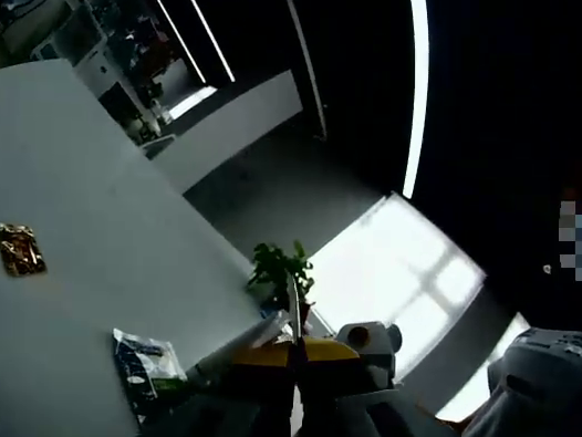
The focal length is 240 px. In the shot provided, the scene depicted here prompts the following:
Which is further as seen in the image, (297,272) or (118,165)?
(297,272)

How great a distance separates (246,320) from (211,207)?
290.9 centimetres

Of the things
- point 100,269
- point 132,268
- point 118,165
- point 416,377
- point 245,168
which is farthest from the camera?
point 245,168

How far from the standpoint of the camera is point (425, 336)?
6.438ft

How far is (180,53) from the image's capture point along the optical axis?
4140mm

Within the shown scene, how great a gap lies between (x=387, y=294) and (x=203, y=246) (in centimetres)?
213.4

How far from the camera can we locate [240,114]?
275.2cm

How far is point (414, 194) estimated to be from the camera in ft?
9.409

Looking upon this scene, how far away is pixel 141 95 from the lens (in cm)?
217.5

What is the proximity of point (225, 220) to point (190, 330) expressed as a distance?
2.950m

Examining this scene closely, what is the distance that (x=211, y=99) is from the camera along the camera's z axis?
2746 millimetres

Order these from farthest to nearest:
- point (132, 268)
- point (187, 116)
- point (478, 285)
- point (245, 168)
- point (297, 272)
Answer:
point (245, 168), point (187, 116), point (478, 285), point (297, 272), point (132, 268)

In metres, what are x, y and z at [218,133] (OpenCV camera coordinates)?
(-0.915, -1.089, 2.744)

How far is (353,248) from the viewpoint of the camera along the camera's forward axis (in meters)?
2.694

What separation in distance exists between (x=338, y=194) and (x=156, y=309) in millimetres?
2936

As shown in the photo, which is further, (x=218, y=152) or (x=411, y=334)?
(x=218, y=152)

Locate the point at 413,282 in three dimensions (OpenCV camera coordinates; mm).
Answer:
(1380, 707, 2310)

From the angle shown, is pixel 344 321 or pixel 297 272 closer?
pixel 297 272

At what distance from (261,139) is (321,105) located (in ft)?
4.536

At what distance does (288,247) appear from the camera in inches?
112.56

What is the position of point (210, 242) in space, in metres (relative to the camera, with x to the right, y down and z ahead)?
(-0.393, 0.117, 1.096)

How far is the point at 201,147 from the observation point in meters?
2.727

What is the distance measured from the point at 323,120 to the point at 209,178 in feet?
6.731
